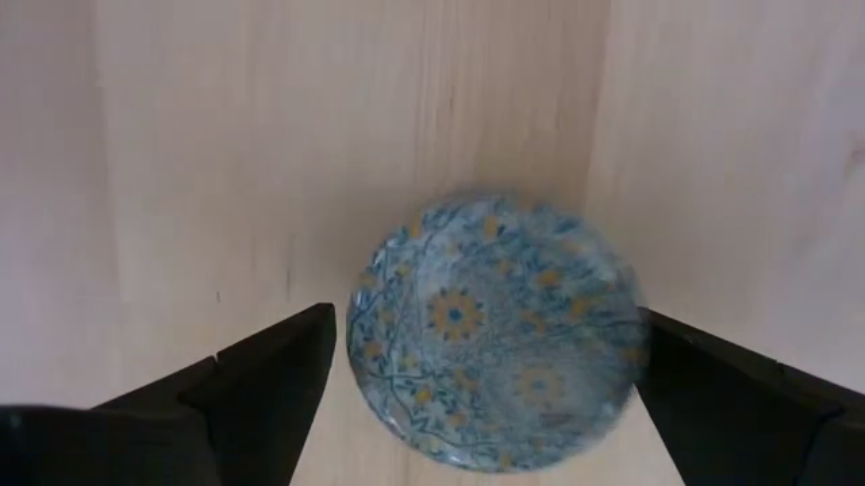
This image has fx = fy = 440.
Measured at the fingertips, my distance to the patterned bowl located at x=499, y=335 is 0.017 meters.
